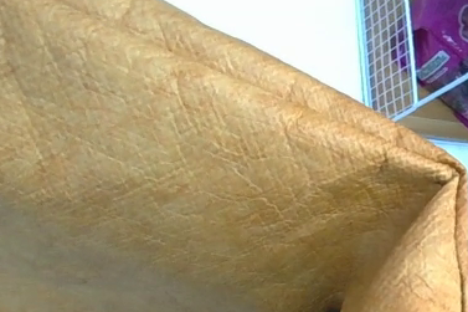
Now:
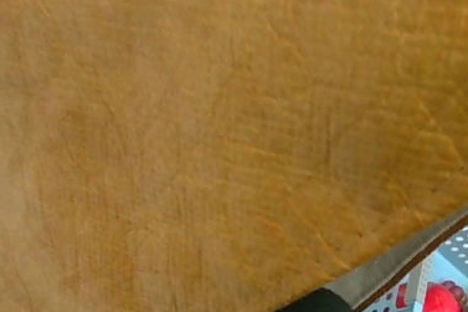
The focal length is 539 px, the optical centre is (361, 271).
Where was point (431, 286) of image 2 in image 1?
out of view
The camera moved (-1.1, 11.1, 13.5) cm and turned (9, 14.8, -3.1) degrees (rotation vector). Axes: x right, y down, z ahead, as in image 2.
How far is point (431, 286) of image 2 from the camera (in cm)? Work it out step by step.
In image 1: out of view, so can't triangulate
Estimated depth ~ 52.0 cm
